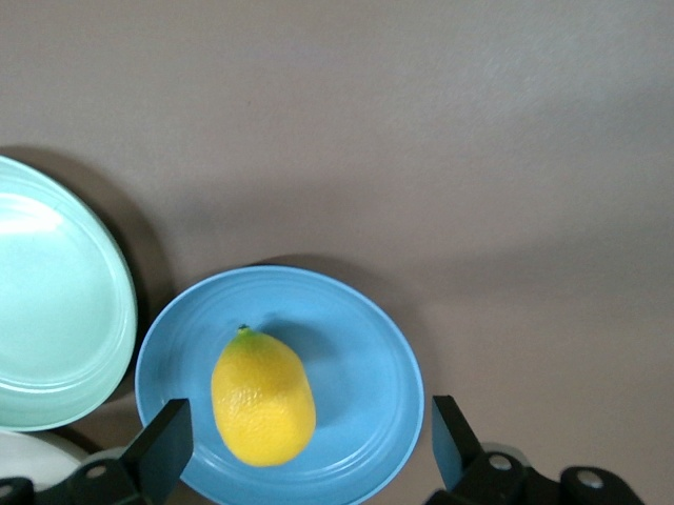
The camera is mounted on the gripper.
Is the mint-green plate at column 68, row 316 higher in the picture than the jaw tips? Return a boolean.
True.
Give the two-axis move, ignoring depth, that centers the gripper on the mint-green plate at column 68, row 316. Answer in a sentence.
The move is 179 millimeters left and 2 millimeters up.
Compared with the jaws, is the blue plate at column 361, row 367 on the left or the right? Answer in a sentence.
For the blue plate at column 361, row 367, it's right.
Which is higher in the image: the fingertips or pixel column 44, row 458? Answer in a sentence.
In the image, the fingertips appear higher than pixel column 44, row 458.
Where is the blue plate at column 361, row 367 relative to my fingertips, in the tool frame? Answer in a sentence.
The fingertips will meet the blue plate at column 361, row 367 after a gripper-frame move of 27 millimeters right, 33 millimeters down and 115 millimeters forward.
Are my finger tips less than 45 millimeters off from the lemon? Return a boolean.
False
